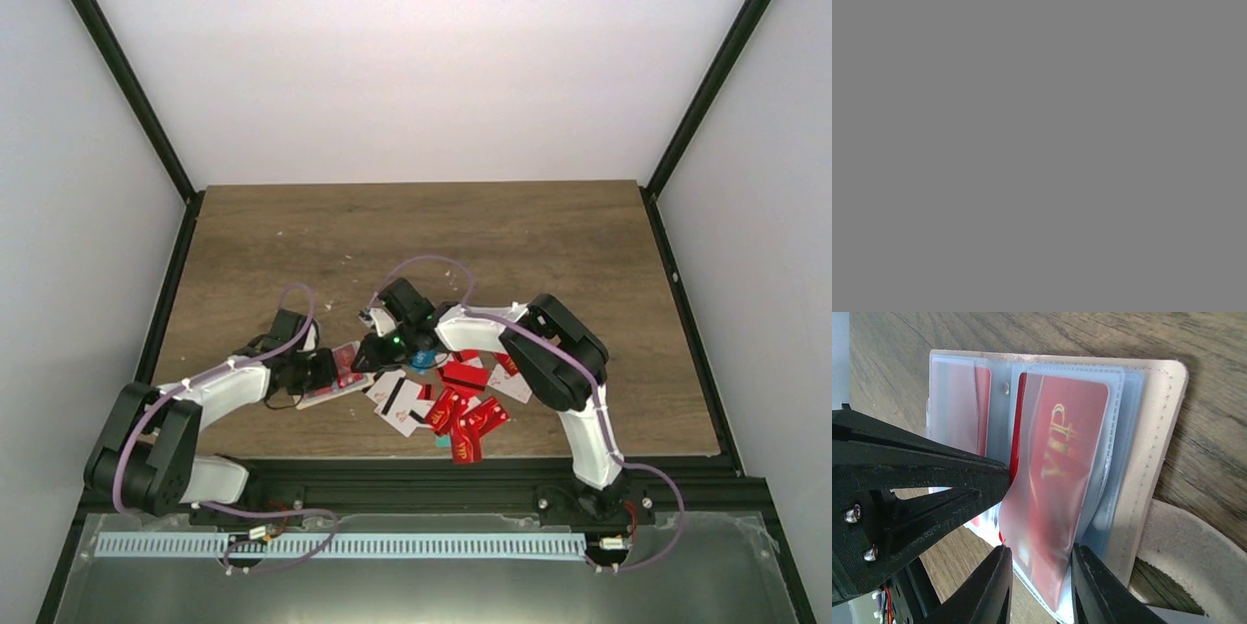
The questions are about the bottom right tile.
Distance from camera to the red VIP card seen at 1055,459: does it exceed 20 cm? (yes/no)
No.
